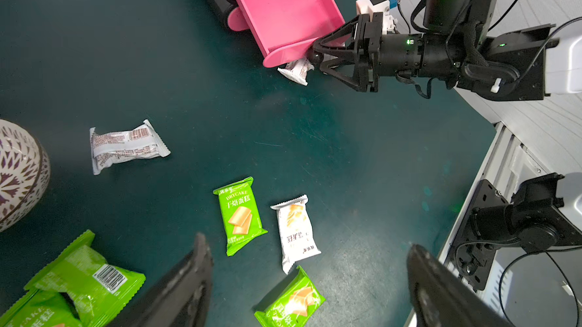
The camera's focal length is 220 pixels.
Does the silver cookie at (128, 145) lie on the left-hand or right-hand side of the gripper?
left
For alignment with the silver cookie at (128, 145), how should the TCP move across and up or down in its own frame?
left 8.8 inches; down 1.9 inches
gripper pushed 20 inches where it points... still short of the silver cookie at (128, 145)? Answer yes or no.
no
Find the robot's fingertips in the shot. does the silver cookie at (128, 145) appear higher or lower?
higher
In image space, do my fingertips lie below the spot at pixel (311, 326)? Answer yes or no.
no
